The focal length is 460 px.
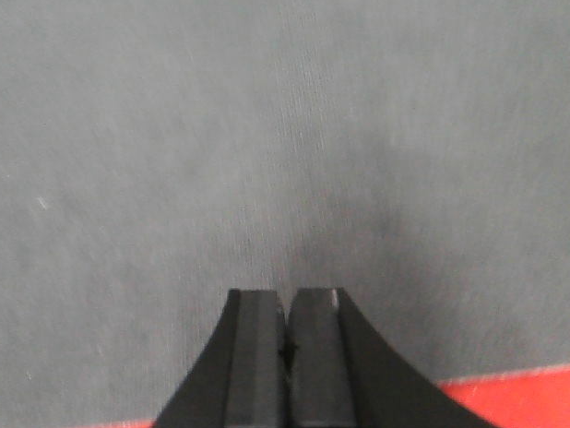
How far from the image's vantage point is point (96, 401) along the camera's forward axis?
0.25 metres

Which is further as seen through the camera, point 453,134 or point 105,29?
point 105,29

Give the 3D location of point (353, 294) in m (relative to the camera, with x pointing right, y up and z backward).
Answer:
(0.040, -0.047, -0.270)

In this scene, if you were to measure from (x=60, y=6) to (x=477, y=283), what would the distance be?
388 millimetres

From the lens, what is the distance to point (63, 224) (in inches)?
11.68

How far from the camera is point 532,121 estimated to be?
0.936 feet

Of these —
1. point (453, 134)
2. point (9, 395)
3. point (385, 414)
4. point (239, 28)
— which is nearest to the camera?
point (385, 414)

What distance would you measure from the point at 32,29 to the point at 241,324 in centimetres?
38.2

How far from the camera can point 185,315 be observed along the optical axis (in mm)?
266

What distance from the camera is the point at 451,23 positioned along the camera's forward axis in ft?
1.06

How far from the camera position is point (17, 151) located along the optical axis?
32.5cm

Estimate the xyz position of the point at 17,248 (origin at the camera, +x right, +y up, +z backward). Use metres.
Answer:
(-0.172, -0.022, -0.295)

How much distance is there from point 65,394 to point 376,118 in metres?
0.25

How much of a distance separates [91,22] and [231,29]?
4.68 inches

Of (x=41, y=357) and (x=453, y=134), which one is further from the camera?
(x=453, y=134)

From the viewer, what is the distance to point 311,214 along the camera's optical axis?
0.945ft

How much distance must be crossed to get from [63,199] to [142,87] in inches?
3.89

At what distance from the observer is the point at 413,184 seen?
295mm

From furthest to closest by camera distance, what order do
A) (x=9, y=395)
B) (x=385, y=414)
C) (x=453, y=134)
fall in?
(x=453, y=134), (x=9, y=395), (x=385, y=414)

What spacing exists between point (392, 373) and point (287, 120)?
9.09 inches

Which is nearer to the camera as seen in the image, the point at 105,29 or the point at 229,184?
the point at 229,184

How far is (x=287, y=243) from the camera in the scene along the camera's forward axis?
28.0 cm

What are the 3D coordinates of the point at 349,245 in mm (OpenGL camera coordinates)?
(39, -20, -282)
